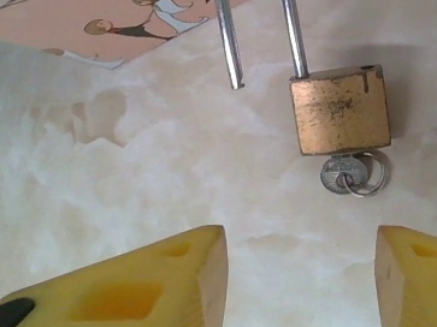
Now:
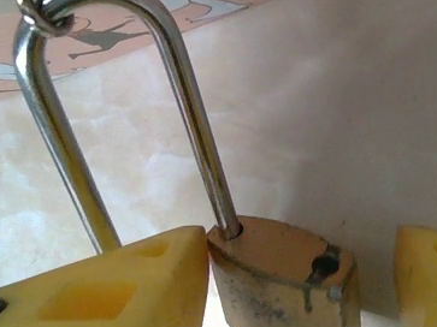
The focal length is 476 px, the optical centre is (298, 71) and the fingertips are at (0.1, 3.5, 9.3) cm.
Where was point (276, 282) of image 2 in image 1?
[347, 76]
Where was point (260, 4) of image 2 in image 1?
out of view
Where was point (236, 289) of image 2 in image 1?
[317, 103]
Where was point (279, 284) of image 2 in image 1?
[349, 77]
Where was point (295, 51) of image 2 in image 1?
out of view
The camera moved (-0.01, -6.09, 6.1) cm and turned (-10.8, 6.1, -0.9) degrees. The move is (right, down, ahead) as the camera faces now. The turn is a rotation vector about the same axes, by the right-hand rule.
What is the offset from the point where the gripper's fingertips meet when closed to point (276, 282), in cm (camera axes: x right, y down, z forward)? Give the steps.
Match in image 1: (347, 76)
Lens distortion: small
Without the rotation = (347, 76) rotated by (10.8, -6.1, 0.9) degrees = (297, -14)
Parallax in y = -14 − 282 = -296 px
Pixels from centre = -14 − 71 = -85 px
Depth = (focal length × move down − pixels from centre × move ahead) / parallax = (476 × (-6.09) − (-85) × 6.1) / (-296) = (-2898.84 − (-518.5)) / (-296) = -2380.34 / (-296) = 8.0 cm
Right of the camera = (x − centre x) × depth / focal length = (276 − 298) × 8.0 / 476 = -0.4 cm
Down from the camera = (y − centre y) × depth / focal length = (282 − 71) × 8.0 / 476 = 3.5 cm
From the fingertips = (right, down, depth) − fingertips = (-0.4, 3.5, 8.0) − (0.1, 3.5, 9.3) = (-0.5, 0.0, -1.3) cm
Between the fingers? yes
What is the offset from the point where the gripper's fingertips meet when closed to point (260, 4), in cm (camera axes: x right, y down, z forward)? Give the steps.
Match in image 1: out of view, so can't triangulate
Depth by eye ≈ 11.4 cm
Right of the camera = (x − centre x) × depth / focal length = (260 − 298) × 11.4 / 476 = -0.9 cm
Down from the camera = (y − centre y) × depth / focal length = (4 − 71) × 11.4 / 476 = -1.6 cm
From the fingertips = (right, down, depth) − fingertips = (-0.9, -1.6, 11.4) − (0.1, 3.5, 9.3) = (-1.0, -5.1, 2.1) cm
Between the fingers? no
